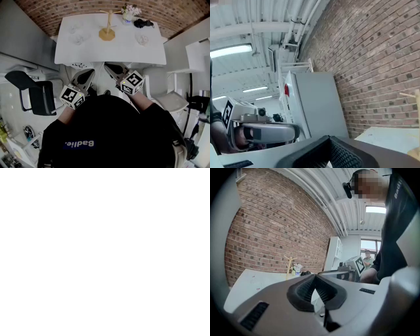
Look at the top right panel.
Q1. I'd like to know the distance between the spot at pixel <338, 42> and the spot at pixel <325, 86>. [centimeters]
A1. That's roughly 59.8cm.

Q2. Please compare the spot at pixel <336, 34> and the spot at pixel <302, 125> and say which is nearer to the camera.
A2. Looks like the spot at pixel <302, 125>.

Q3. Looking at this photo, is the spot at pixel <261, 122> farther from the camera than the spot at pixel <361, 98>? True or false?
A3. False.

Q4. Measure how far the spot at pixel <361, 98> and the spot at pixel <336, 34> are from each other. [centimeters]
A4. It comes to 87.8cm.

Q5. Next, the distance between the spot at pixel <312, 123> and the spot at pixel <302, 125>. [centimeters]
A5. About 10.5cm, straight-line.

